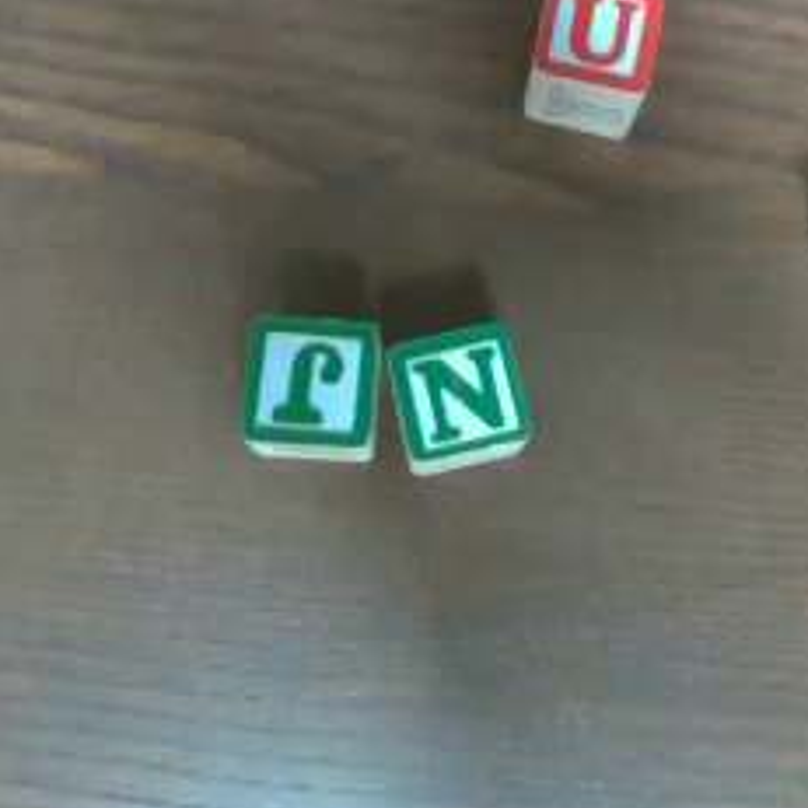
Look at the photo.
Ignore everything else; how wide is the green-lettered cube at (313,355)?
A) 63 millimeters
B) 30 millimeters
B
